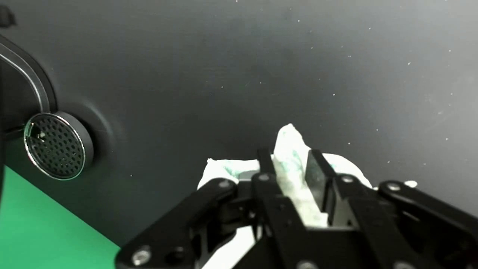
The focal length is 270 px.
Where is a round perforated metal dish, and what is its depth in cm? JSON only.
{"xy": [58, 145], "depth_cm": 34.6}
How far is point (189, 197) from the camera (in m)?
0.110
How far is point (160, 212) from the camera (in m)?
0.387
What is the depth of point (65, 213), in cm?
42.2
